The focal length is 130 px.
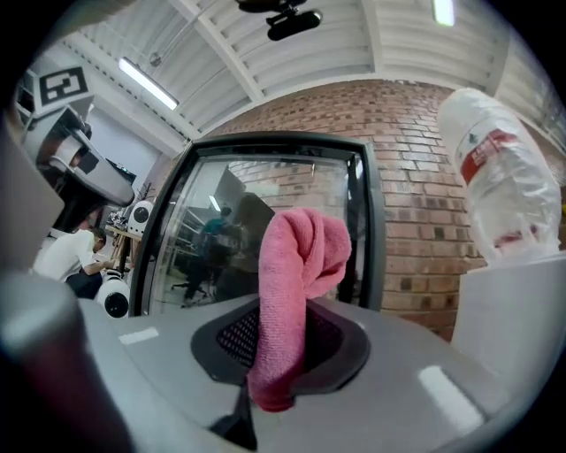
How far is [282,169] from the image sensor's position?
0.701 feet

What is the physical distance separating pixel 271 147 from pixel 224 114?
2.528 metres

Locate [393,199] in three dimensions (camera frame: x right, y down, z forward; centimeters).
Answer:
(40.9, -10.2, 41.7)

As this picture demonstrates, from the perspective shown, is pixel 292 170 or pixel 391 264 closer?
pixel 292 170

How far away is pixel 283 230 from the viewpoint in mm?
95

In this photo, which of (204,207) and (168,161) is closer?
(204,207)

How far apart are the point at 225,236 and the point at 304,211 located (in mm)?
141

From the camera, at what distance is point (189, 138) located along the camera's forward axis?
83.73 inches

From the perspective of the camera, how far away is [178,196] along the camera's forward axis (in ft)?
0.699

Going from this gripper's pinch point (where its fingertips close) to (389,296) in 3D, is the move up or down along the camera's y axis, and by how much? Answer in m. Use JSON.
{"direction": "down", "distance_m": 0.171}

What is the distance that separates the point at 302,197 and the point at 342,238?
0.356 feet

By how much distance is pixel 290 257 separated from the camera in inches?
3.41

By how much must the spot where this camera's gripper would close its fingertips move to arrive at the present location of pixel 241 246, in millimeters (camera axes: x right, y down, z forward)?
(-55, -24, 81)

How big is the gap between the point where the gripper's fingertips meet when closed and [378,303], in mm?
110

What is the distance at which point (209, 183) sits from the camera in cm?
22.9

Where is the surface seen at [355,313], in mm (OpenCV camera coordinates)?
(40, 49, 62)

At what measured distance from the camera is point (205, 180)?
232mm

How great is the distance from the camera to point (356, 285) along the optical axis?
0.435 ft

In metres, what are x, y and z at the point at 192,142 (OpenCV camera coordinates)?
(-0.205, -0.188, 0.233)

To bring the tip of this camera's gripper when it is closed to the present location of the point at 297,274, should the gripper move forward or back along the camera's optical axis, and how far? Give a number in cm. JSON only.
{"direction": "back", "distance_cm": 2.3}

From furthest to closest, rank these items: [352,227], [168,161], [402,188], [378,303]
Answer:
[168,161] → [402,188] → [352,227] → [378,303]

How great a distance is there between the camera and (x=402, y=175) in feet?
1.381

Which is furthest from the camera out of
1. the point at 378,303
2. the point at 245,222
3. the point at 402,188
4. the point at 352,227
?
the point at 402,188

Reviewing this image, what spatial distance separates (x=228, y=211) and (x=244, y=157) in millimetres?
110

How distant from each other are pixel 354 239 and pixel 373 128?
0.770 meters

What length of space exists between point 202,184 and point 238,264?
17.3cm
